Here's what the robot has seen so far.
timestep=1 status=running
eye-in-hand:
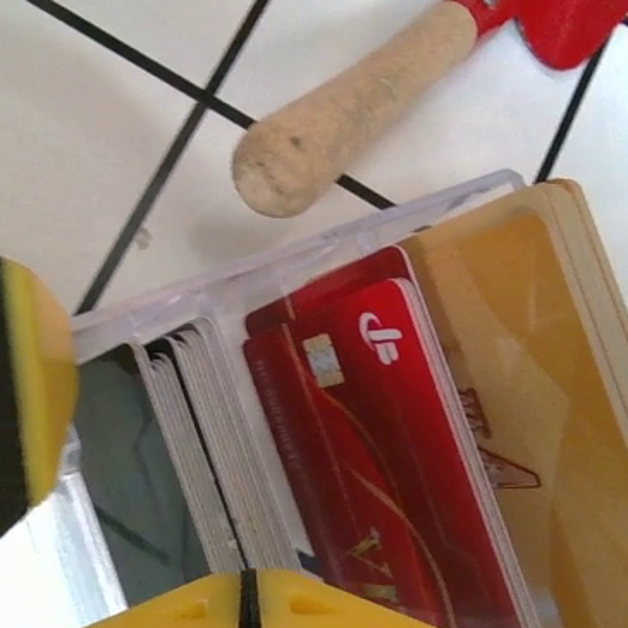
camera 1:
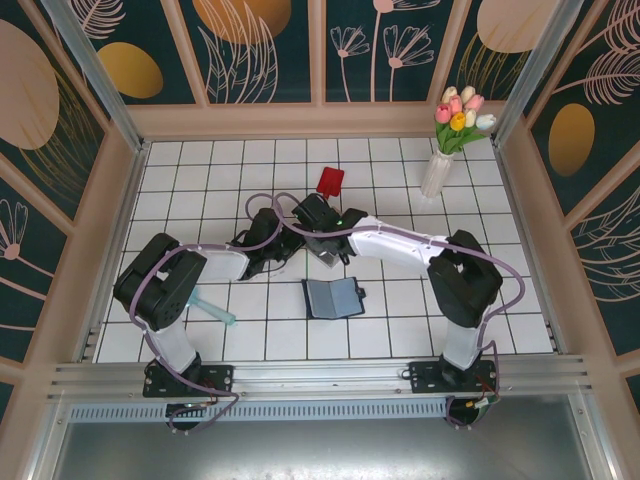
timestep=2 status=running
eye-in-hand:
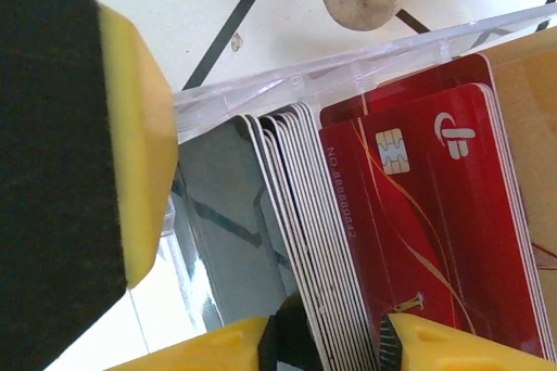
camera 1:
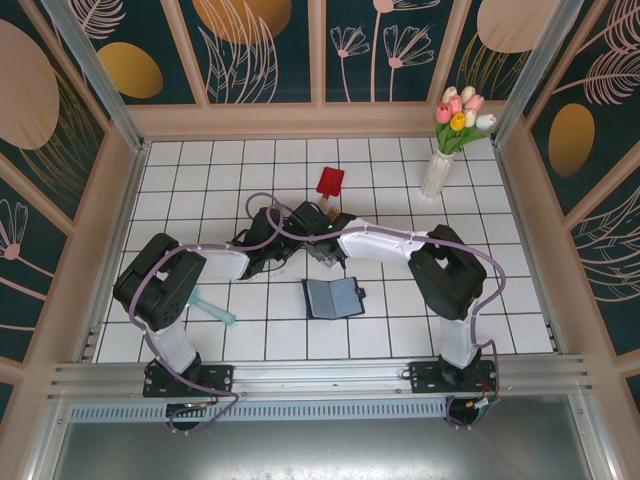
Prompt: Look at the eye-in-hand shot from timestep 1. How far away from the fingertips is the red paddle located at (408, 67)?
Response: Roughly 13.8 cm.

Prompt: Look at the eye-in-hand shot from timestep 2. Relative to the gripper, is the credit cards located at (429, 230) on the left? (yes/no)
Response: No.

